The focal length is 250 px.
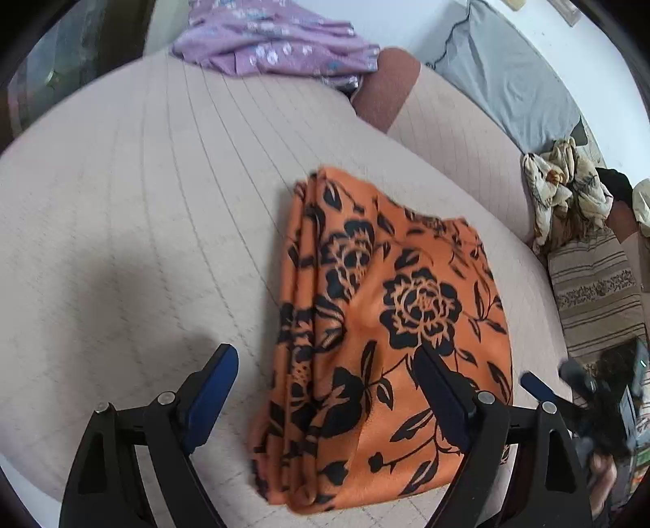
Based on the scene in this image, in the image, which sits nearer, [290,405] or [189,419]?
[189,419]

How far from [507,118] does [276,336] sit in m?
0.898

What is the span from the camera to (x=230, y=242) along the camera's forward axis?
0.640ft

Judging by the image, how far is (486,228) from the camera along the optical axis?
1.759 feet

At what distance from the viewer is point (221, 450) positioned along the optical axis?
0.391 ft

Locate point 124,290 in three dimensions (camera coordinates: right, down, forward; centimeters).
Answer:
(-13.8, 0.8, 13.4)

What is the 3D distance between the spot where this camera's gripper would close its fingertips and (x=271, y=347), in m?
0.054

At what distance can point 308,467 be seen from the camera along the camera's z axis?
98 millimetres

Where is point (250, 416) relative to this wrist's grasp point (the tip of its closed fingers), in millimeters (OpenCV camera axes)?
(-47, 52, 7)

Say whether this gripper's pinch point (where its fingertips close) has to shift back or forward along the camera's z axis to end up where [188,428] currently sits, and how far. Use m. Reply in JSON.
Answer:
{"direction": "back", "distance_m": 0.072}

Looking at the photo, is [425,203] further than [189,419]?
Yes

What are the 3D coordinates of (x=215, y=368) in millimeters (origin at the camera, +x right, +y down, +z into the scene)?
(-43, 36, 88)

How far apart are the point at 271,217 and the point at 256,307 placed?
0.301 ft

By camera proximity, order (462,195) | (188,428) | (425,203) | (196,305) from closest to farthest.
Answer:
(188,428)
(196,305)
(425,203)
(462,195)

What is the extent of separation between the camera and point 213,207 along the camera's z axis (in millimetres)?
203

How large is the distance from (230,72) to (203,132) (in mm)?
242

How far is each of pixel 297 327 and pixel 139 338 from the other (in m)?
0.105

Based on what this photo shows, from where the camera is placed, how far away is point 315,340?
14.3 cm

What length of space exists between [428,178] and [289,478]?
22.75 inches

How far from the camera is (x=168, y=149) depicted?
20.7 centimetres

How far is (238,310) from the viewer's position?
0.171 meters

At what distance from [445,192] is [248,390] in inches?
22.16

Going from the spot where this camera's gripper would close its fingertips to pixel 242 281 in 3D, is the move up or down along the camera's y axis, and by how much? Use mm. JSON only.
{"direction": "up", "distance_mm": 32}

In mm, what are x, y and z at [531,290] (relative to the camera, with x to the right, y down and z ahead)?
(581, 32, 529)

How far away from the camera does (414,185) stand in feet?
1.417

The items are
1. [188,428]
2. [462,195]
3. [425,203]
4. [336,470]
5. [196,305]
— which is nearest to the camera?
[188,428]

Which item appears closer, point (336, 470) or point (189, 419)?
point (189, 419)
